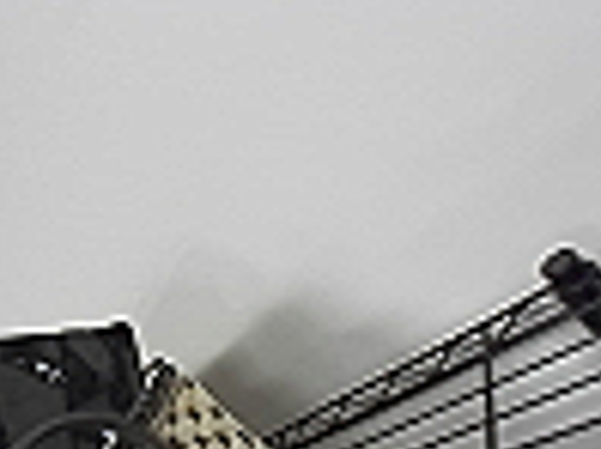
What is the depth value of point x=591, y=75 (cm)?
34.1 centimetres
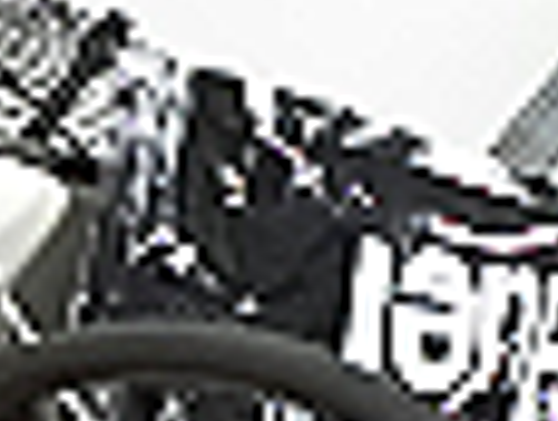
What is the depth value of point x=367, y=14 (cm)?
117.6 centimetres
